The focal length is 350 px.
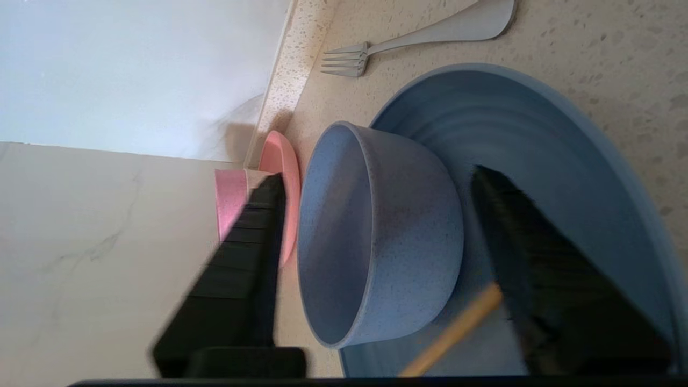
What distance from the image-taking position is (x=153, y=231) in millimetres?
582

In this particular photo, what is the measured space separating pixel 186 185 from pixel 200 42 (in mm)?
301

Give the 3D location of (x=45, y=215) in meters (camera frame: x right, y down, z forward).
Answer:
(-0.454, 0.025, 0.530)

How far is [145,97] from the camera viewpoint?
47.6cm

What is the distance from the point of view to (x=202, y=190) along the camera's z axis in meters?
0.632

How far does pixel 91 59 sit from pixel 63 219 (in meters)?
0.272

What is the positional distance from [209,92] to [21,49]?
7.78 inches

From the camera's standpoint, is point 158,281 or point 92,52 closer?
point 92,52

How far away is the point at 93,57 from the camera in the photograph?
40.5 centimetres

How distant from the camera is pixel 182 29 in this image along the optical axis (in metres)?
0.380

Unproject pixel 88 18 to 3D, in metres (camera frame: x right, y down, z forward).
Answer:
(-0.262, -0.185, 0.357)

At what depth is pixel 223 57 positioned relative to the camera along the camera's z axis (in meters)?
0.422

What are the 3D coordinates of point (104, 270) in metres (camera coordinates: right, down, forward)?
(-0.369, 0.110, 0.536)

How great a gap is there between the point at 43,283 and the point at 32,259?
0.040 meters

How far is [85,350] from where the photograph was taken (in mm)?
493

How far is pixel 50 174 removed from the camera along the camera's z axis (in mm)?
551

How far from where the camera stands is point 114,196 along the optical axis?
57.6 cm

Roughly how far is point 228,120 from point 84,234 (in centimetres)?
28.6

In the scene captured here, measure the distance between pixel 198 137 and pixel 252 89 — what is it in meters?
0.164

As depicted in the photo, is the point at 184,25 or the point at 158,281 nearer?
the point at 184,25

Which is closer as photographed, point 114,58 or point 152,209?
point 114,58
